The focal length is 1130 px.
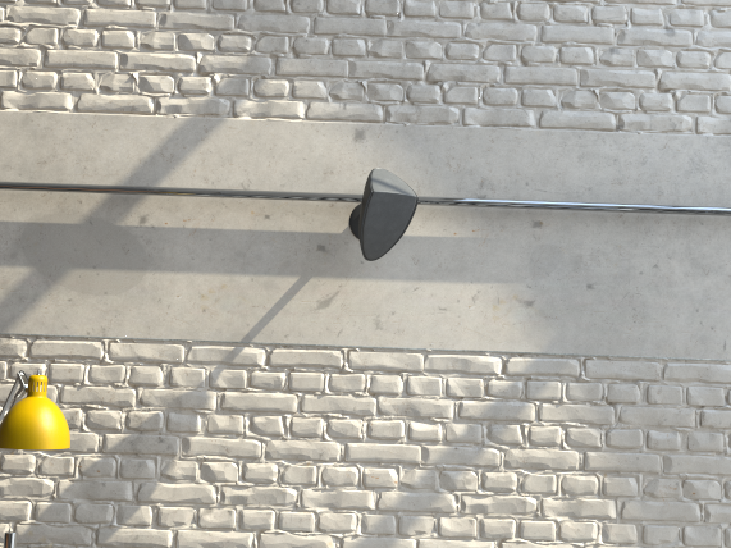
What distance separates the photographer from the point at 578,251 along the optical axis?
3886mm

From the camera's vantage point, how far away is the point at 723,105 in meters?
3.91

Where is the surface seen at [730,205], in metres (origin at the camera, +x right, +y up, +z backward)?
(1.26, 0.24, -3.88)

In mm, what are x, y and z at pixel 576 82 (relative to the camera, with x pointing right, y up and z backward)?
(743, 673, -3936)

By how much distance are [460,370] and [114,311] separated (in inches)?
47.2

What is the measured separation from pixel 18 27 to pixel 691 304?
2547 millimetres

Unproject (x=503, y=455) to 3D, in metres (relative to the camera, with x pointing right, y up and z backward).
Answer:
(0.47, -0.61, -3.84)

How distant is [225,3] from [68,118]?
0.68 meters

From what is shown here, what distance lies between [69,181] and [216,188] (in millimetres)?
513

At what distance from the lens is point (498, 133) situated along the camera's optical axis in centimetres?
393

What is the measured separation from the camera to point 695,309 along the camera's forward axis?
12.6ft

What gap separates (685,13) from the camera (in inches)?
155

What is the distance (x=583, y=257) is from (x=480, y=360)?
1.64 ft

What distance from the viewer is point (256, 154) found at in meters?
3.95

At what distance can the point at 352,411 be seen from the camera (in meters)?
3.86

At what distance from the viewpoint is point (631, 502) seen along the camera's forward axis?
3811mm

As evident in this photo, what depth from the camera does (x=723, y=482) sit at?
381 centimetres

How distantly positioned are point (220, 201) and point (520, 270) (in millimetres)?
1063
